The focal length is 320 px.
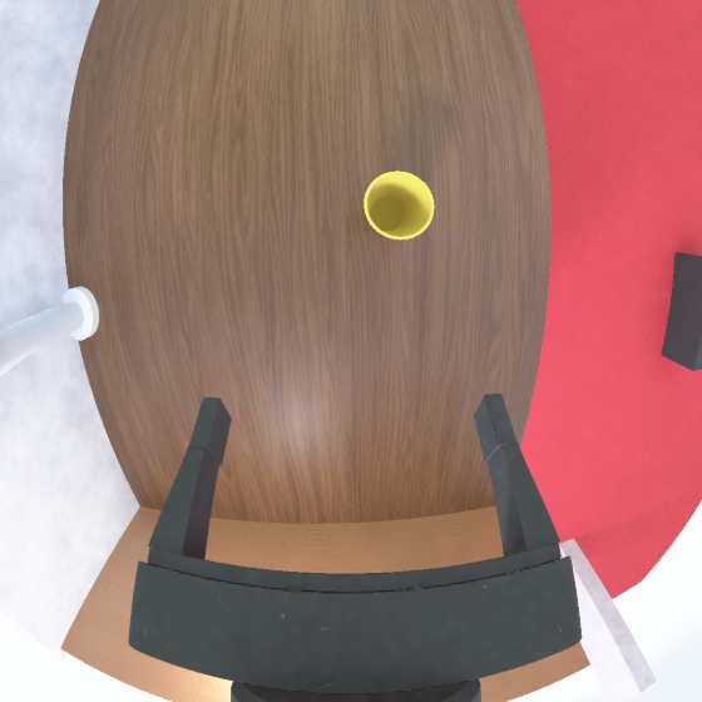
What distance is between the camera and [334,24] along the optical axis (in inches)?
10.96

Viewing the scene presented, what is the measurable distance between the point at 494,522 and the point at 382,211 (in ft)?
1.917

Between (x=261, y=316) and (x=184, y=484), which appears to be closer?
(x=184, y=484)

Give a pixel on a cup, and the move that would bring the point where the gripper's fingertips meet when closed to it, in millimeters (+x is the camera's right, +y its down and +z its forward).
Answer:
[399, 204], offset (61, -211, 246)

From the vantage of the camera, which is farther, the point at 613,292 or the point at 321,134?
the point at 613,292

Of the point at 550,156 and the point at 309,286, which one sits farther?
the point at 550,156

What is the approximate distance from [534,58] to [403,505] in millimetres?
1623

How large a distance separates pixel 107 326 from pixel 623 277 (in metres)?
1.770

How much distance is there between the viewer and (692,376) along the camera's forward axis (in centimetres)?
122.6

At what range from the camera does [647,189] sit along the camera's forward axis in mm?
882

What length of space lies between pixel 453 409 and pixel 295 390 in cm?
24.5

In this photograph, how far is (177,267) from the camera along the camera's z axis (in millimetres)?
390

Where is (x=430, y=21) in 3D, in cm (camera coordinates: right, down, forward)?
(11.9, -49.2, 27.5)

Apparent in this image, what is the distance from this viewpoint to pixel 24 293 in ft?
0.933

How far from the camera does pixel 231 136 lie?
335mm

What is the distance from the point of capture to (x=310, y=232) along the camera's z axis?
384 millimetres

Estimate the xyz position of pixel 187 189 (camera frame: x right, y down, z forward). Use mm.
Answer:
(-226, -222, 356)

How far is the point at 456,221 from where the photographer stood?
0.383 metres
